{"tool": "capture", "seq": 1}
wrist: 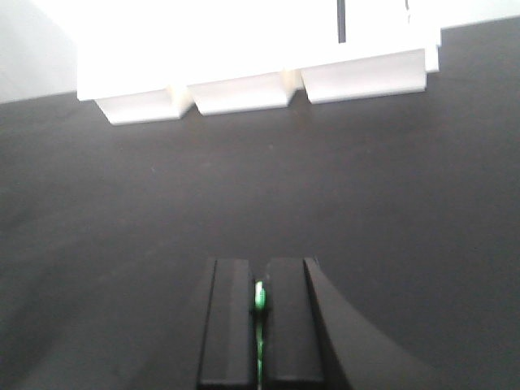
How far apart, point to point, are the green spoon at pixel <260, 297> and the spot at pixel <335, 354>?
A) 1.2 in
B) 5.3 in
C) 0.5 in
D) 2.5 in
A
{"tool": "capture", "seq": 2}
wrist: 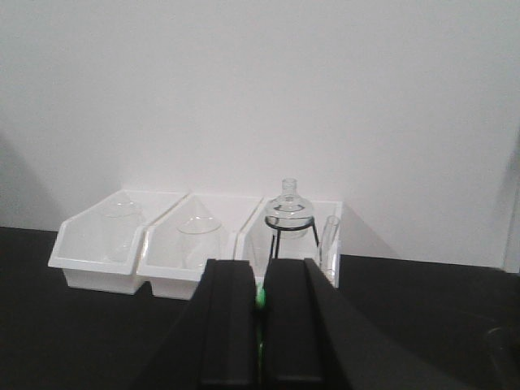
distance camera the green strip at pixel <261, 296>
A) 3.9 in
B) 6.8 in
A
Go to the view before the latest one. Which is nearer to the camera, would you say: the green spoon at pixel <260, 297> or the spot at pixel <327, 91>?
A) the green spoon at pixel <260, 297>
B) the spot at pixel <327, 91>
A
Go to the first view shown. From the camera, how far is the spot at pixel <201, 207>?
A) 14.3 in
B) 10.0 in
A
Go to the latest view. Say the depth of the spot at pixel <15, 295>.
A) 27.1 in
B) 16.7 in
A
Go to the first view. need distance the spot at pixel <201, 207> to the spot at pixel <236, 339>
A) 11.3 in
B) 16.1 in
A
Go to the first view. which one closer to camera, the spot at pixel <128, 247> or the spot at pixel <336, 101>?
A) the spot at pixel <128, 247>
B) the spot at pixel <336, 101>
A
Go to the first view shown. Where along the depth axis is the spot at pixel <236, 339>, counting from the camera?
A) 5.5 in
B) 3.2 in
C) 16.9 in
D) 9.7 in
B
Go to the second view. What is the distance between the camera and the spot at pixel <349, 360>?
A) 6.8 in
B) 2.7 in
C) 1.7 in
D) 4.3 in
B
